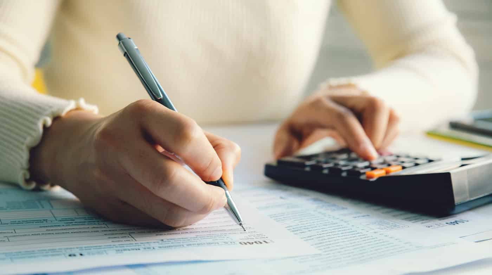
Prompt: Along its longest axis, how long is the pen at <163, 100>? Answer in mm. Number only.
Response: 132

